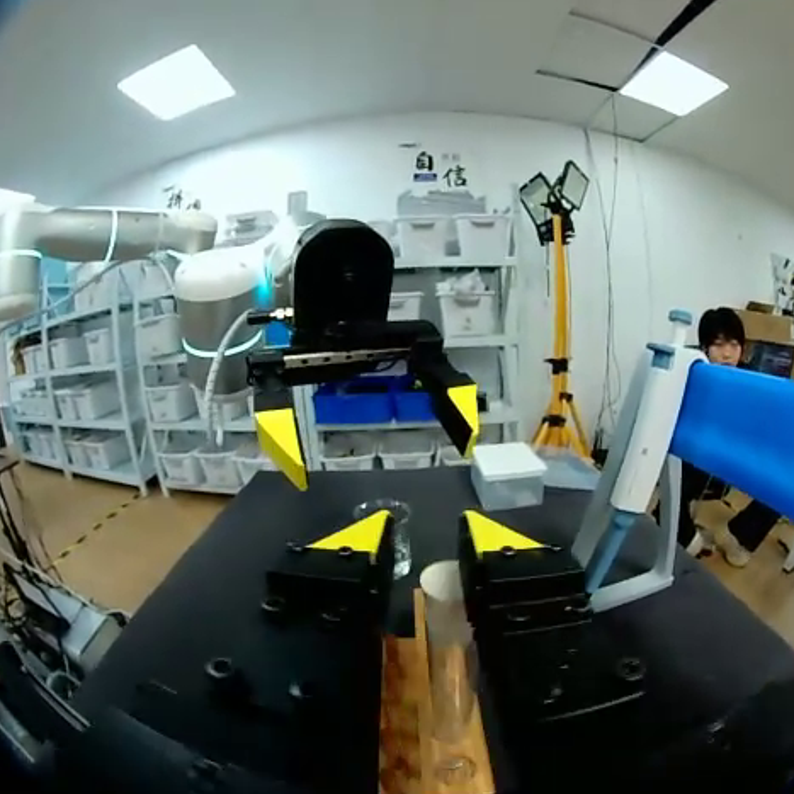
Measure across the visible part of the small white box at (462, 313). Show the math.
Physical size: about 28.4 cm
Endpoints: (442, 315), (496, 312)
Apparent size = sqrt((496 - 442)^2 + (315 - 312)^2) = 54 px
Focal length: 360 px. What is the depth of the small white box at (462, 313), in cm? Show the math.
Distance from the camera = focal length * physical size / apparent size = 360 * 28.4 / 54 = 189.3 cm
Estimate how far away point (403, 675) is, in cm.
22.5
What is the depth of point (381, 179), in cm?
214.0
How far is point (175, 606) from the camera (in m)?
0.283
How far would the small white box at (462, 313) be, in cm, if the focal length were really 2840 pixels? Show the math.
Distance from the camera = focal length * physical size / apparent size = 2840 * 28.4 / 54 = 1493.6 cm
